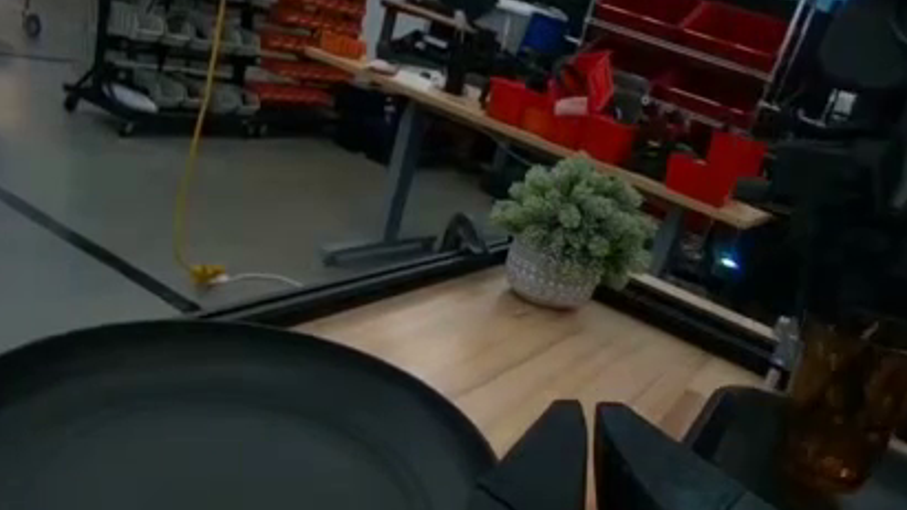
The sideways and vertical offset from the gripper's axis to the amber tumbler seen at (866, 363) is 21 cm right and 13 cm down.
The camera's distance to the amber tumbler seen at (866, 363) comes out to 47 cm.
